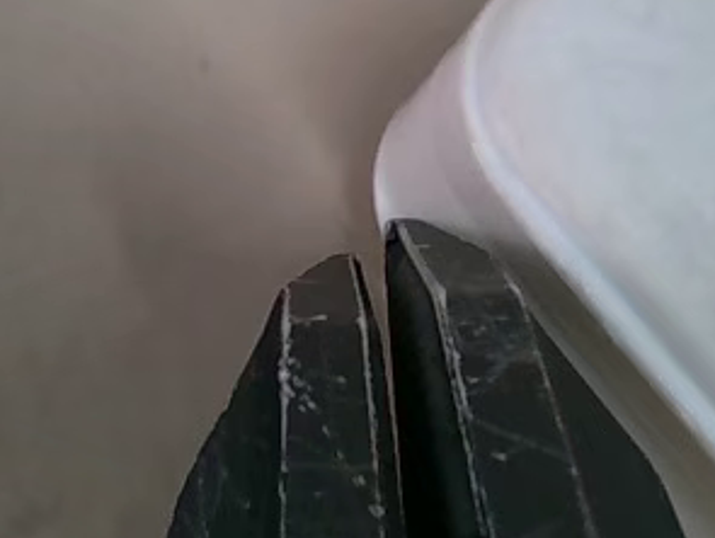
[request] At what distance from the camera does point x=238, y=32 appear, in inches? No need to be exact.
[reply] Point x=238, y=32 sits about 5 in away.
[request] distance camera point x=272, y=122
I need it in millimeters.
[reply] 115 mm, roughly.
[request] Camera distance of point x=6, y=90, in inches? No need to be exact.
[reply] Estimated at 4 in.
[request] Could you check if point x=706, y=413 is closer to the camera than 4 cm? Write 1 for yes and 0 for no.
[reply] 0
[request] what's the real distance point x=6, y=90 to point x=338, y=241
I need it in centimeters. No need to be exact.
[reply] They're about 4 cm apart.
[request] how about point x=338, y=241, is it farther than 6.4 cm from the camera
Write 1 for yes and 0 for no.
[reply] 1
